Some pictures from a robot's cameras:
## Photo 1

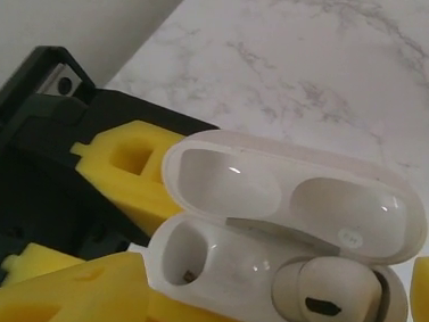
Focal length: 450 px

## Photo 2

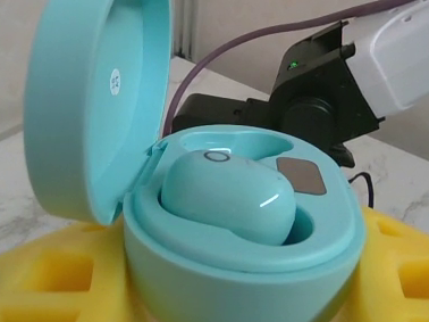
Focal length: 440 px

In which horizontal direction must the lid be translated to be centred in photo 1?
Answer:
left
